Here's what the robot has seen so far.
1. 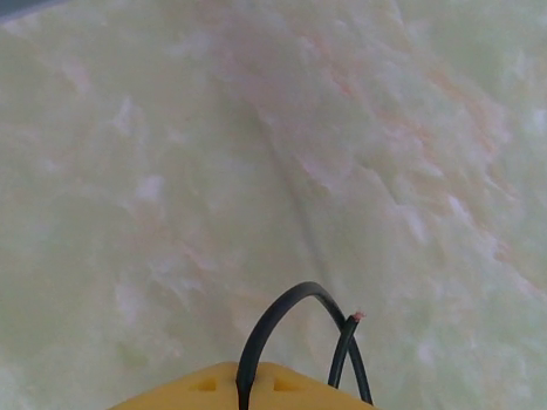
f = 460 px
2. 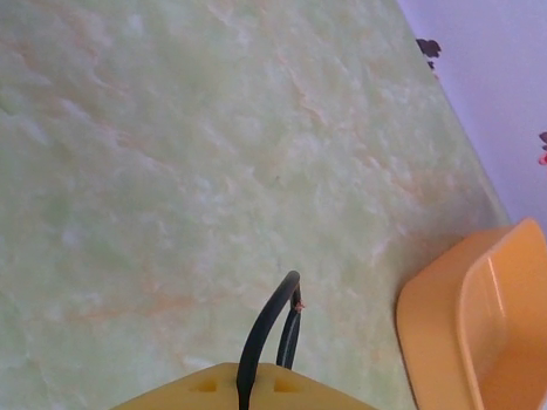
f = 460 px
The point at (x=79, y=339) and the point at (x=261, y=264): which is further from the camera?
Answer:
the point at (x=261, y=264)
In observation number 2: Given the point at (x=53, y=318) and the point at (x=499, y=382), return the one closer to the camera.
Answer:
The point at (x=53, y=318).
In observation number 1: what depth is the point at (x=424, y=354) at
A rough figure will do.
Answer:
I'd estimate 197 millimetres.
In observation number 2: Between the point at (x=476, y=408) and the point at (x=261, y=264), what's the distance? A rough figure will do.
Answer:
Around 205 millimetres.
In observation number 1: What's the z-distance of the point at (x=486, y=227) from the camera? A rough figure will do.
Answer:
It's 218 millimetres away.
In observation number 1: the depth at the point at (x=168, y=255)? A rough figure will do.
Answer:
The point at (x=168, y=255) sits about 164 millimetres away.
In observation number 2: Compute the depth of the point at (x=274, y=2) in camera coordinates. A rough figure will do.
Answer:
The point at (x=274, y=2) sits about 361 millimetres away.
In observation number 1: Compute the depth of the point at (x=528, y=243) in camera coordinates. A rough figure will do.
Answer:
That's 226 millimetres.
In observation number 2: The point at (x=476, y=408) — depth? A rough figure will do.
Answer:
356 millimetres.
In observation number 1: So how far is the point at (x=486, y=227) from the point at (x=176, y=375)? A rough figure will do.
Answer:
Somewhere around 153 millimetres.
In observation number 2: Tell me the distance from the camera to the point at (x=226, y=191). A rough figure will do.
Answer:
The point at (x=226, y=191) sits about 296 millimetres away.
